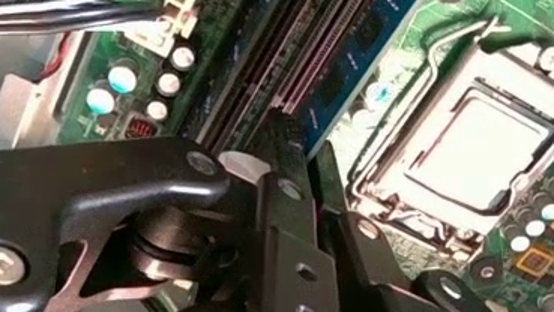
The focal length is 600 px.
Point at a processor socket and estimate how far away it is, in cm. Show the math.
Location: (476, 140)
Endpoints: (398, 229), (550, 56)
Size in pixels = √((550 − 398)² + (229 − 56)²) = 230 px
Physical size ≈ 7.0 cm
Distance from the camera = focal length × physical size ÷ size in pixels = 600 × 7.0 ÷ 230 = 18.3 cm
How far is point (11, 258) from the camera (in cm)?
7.4
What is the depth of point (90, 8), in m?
0.12
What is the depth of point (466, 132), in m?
0.18
